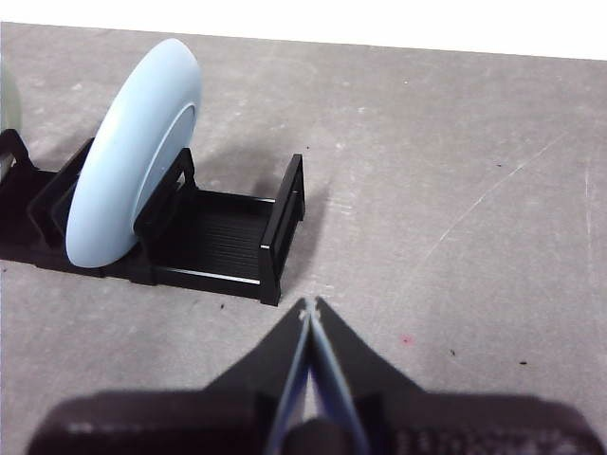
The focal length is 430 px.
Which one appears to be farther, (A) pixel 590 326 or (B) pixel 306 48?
(B) pixel 306 48

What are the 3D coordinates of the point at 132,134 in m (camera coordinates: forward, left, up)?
(0.272, 0.113, 0.058)

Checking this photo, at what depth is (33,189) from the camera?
18.77 inches

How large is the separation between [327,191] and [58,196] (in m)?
0.260

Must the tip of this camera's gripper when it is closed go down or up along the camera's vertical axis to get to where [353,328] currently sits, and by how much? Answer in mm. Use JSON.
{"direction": "down", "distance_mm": 60}

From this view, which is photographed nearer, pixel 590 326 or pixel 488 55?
pixel 590 326

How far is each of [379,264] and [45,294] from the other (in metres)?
0.307

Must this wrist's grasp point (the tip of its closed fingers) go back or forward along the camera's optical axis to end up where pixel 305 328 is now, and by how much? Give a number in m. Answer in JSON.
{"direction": "back", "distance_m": 0.025}

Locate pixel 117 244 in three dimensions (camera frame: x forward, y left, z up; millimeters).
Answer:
(334, 151, -14)

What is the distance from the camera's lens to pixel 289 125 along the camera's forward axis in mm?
565

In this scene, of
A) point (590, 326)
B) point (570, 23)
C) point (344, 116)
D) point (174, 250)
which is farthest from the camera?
point (570, 23)

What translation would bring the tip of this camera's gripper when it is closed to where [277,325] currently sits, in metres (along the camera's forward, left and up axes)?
(-0.026, 0.008, 0.001)

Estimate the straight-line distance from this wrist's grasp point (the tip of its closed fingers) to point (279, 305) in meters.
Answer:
0.249

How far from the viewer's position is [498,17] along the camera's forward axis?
2.154 feet

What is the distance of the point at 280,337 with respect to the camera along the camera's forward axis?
0.100 m

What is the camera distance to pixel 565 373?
1.080 feet

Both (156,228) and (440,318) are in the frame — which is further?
(156,228)

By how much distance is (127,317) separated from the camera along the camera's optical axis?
37.3 centimetres

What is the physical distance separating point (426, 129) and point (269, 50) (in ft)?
1.039

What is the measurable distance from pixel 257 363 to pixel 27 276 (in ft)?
1.333

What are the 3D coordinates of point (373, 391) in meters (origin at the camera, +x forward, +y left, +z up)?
(0.078, -0.011, -0.030)

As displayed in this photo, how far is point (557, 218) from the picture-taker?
43.8cm

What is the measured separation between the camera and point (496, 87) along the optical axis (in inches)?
24.08

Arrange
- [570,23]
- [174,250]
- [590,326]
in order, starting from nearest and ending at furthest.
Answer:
[590,326]
[174,250]
[570,23]

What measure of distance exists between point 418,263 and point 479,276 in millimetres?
55

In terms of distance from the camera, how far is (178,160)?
39.5cm

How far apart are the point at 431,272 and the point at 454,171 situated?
0.153 m
